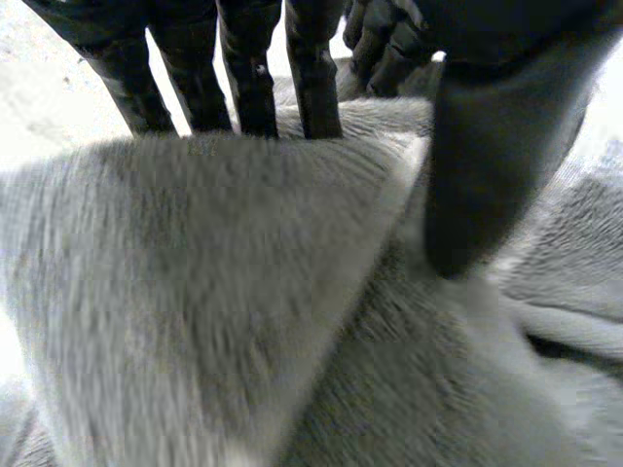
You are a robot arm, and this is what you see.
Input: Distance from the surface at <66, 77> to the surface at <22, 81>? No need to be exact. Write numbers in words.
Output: six centimetres
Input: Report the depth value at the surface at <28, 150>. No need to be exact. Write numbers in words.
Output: fifty-seven centimetres
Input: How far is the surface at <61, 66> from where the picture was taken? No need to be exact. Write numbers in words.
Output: fifty-eight centimetres
